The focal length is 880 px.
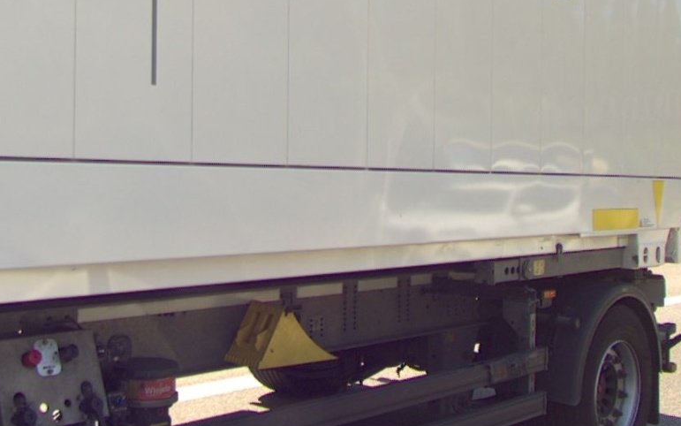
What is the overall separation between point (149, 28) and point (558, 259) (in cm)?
249

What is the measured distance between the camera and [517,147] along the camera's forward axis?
3915mm

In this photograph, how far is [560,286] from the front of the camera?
489 centimetres

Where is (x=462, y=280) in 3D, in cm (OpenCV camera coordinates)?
(60, 33, 465)

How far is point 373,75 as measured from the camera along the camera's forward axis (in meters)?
3.17

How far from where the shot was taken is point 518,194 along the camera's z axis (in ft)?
12.8

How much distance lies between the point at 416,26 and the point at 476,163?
63 cm

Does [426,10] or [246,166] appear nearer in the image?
[246,166]

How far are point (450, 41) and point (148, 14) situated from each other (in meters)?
1.49

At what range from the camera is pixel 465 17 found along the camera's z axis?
3599mm

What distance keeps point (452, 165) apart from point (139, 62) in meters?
1.50

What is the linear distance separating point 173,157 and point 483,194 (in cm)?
163

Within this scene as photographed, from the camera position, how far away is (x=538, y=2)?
400 cm

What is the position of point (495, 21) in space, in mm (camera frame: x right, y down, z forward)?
(625, -765, 3746)

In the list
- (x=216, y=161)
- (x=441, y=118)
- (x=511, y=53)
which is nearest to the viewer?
(x=216, y=161)

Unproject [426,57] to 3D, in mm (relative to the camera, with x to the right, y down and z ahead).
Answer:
(316, -569, 3406)

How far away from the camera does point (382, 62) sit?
322 centimetres

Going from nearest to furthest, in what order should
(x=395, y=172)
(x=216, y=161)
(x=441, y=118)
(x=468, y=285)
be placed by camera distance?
(x=216, y=161) < (x=395, y=172) < (x=441, y=118) < (x=468, y=285)

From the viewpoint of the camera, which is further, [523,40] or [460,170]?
[523,40]

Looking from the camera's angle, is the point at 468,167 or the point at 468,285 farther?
the point at 468,285

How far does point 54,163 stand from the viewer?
219cm

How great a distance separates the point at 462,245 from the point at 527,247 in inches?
19.9

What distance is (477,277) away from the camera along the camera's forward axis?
4.60 meters
